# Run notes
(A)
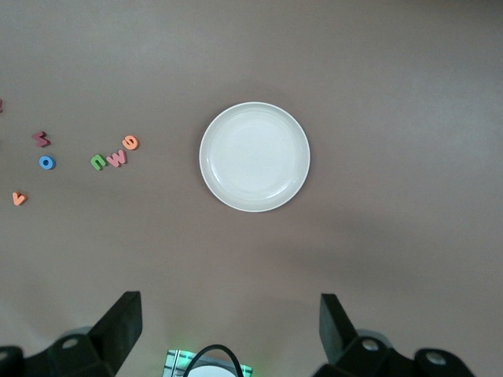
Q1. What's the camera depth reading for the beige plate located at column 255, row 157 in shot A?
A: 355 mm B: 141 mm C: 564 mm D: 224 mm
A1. C: 564 mm

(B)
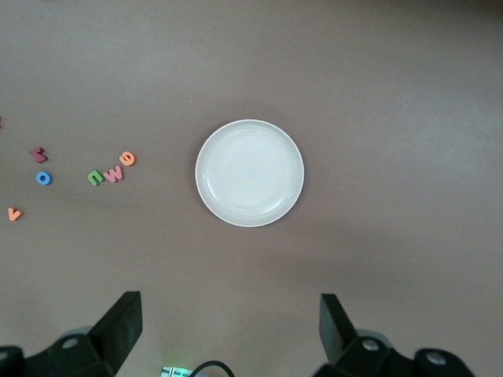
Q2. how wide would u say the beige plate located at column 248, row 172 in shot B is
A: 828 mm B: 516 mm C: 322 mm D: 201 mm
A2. D: 201 mm

